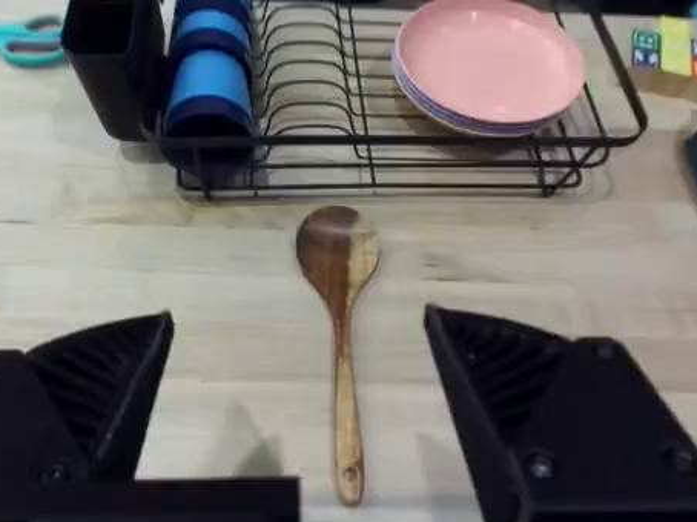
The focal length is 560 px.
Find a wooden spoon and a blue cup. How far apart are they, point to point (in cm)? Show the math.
Wooden spoon: pixel (336, 237), depth ≈ 47.9 cm
Blue cup: pixel (211, 29), depth ≈ 48.1 cm
Offset in the image plane ≈ 20.8 cm
Depth offset = 48.1 - 47.9 = 0.2 cm
Distance = sqrt(offset in the image plane^2 + depth offset^2) = sqrt(20.8^2 + 0.2^2) = 20.8 cm
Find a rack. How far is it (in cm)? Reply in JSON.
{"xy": [347, 140], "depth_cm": 42.5}
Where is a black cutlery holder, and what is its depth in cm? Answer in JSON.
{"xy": [115, 28], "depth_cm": 46.8}
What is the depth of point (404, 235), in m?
0.497
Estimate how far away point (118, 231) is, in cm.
49.1
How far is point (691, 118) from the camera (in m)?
0.576
